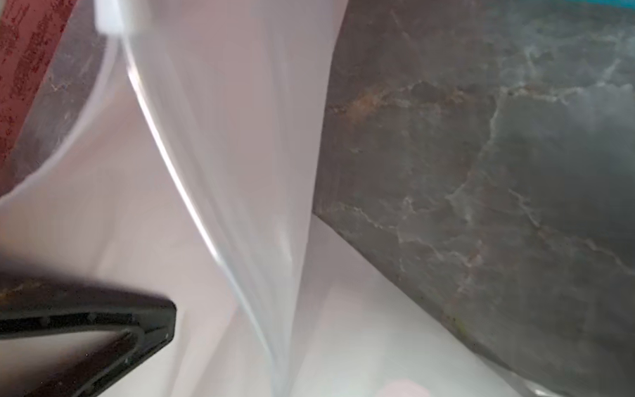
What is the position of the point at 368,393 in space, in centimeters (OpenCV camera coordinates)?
(1.8, 6.9, 18.3)

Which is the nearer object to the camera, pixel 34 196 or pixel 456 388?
pixel 34 196

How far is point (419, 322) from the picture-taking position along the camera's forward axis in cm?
17.9

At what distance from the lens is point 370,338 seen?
0.617ft

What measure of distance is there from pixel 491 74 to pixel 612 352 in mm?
99

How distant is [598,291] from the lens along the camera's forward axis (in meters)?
0.152

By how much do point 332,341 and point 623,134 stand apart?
124 mm

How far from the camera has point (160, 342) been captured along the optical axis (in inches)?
6.49

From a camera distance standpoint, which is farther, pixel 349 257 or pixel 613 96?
pixel 349 257

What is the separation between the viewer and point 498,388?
0.160 m

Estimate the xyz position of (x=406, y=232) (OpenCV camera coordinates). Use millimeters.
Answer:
(35, 12, 193)

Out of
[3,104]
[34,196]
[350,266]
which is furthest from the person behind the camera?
[3,104]

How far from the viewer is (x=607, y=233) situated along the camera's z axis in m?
0.155

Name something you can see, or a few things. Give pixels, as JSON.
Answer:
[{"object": "zip-top bag", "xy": [240, 77]}]

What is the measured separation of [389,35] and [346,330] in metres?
0.126

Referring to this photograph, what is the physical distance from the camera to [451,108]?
196 millimetres

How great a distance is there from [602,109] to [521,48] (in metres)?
0.038

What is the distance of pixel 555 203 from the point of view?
0.542 ft
